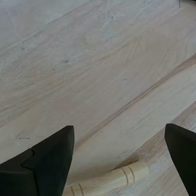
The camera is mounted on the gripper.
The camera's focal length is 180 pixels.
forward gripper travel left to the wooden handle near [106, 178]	1 inch
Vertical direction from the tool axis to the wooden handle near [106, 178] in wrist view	Down
